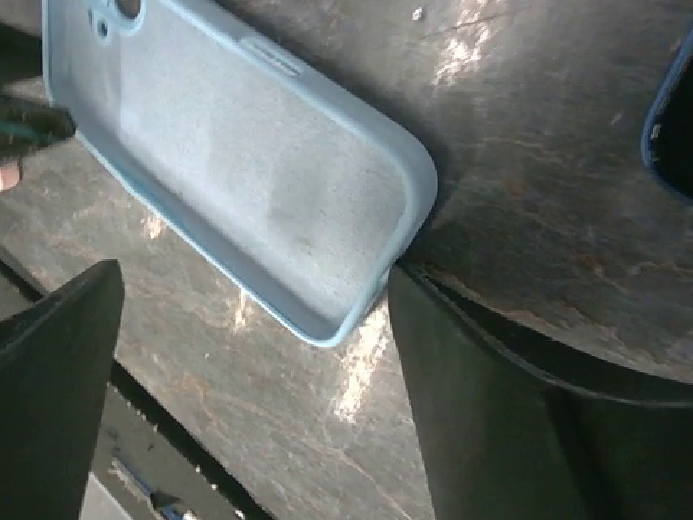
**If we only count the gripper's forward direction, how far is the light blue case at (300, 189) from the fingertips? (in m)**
0.026 meters.

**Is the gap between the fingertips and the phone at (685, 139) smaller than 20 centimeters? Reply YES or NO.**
YES.

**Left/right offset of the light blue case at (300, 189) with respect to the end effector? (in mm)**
13 millimeters to the right.

